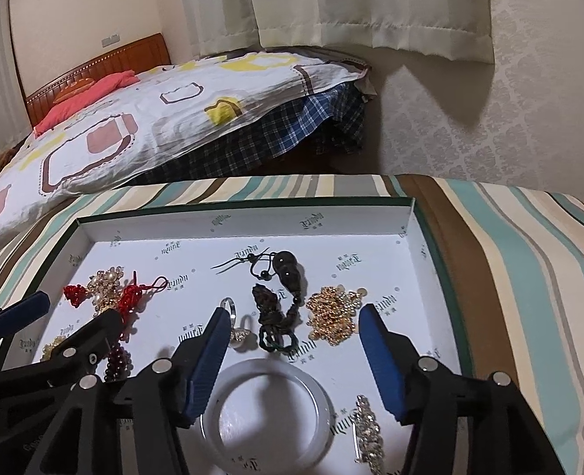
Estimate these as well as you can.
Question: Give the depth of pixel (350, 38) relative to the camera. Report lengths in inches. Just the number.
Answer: 22.9

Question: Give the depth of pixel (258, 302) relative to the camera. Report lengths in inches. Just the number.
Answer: 6.6

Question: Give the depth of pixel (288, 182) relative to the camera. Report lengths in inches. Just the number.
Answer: 12.3

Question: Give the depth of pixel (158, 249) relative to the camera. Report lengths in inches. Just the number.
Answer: 8.8

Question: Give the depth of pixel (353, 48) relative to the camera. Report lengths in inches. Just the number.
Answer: 26.7

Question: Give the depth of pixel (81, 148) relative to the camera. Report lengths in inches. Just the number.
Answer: 18.0

